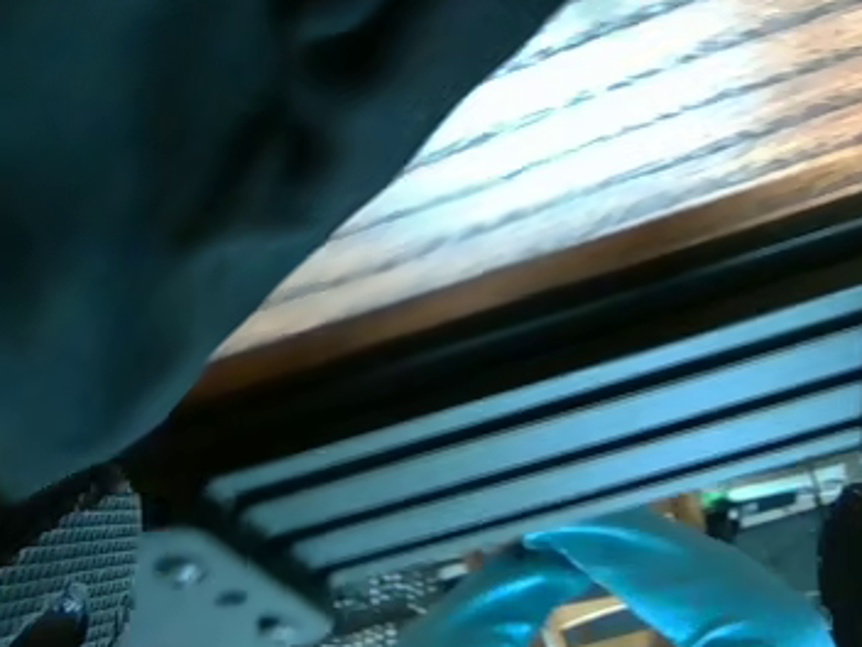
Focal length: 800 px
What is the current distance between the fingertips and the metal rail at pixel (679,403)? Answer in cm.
about 7.2 cm
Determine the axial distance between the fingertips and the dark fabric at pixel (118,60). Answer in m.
about 0.031 m
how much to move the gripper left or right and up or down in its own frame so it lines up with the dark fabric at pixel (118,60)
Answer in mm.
46 mm left, then 47 mm up
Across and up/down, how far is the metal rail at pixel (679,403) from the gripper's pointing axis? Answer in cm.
3.9 cm right, then 2.7 cm down
